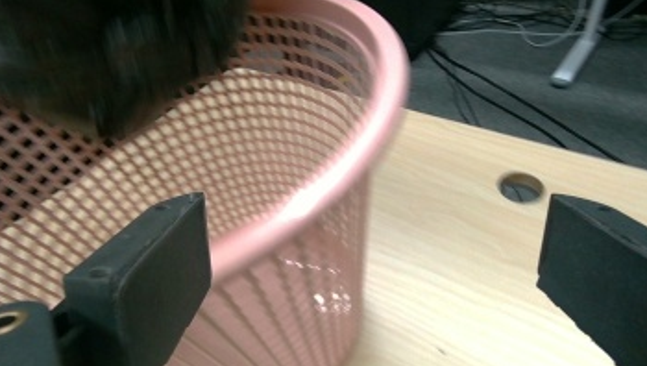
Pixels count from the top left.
Operator: Identify the one closer to the camera: the surface at (15, 141) or the surface at (570, 50).
Robot: the surface at (15, 141)
Operator: Tell me which of the surface at (241, 143) and the surface at (487, 48) sits nearer to the lens.
Robot: the surface at (241, 143)
Operator: Looking at this photo, is the surface at (36, 196) or the surface at (259, 246) farther from where the picture was taken?
Robot: the surface at (36, 196)
Operator: Tell me the distance from the viewpoint to the surface at (623, 2). (in mm)
Robot: ~1691 mm
Operator: Tell me the distance between the surface at (623, 2) and the surface at (487, 48). (in mm)
Robot: ~584 mm
